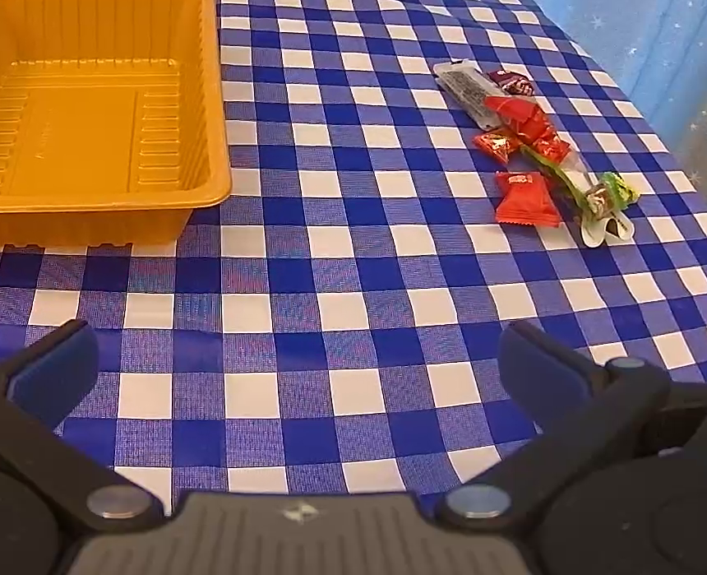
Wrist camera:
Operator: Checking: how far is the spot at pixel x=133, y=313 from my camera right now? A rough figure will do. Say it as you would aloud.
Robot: Thirteen inches
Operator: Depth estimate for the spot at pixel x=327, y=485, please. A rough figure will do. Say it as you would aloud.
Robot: Twelve inches
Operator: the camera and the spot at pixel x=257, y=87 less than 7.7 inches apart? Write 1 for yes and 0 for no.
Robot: 0
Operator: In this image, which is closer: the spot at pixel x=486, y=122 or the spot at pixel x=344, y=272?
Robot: The spot at pixel x=344, y=272
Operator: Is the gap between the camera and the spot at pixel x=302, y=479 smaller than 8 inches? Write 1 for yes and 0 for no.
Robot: 0
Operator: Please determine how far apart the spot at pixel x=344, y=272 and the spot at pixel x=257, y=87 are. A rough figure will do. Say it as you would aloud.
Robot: Eight inches
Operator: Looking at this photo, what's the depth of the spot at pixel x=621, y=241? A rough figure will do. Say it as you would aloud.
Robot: Seventeen inches
